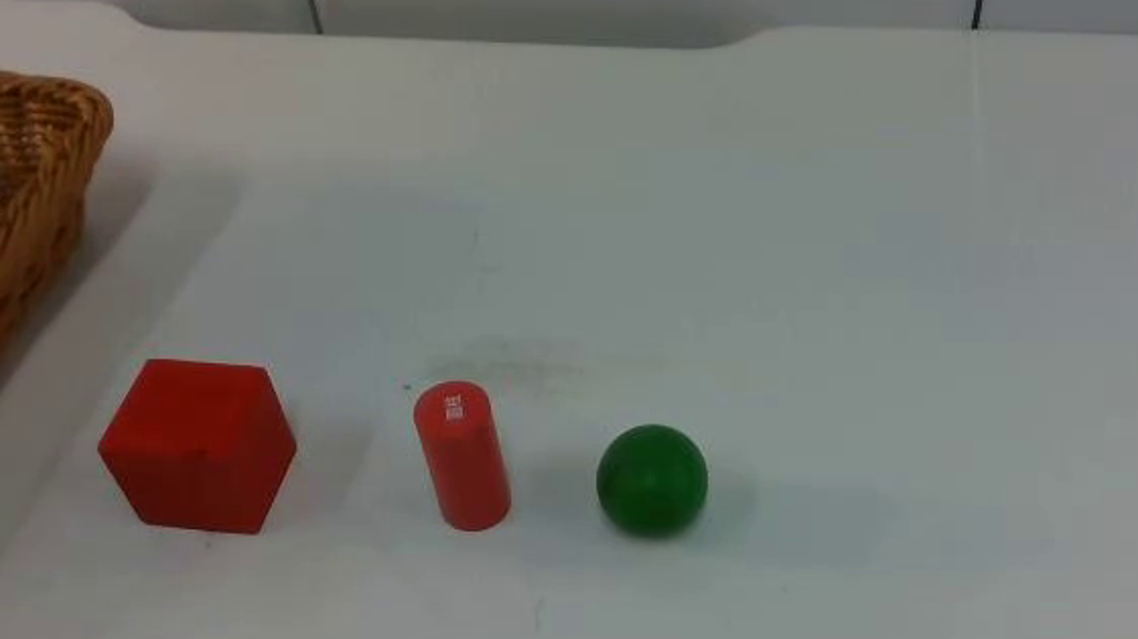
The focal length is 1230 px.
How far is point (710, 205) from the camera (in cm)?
62.3
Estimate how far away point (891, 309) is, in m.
0.568
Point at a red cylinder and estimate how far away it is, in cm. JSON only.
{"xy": [465, 457], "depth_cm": 45.8}
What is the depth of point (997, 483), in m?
0.498
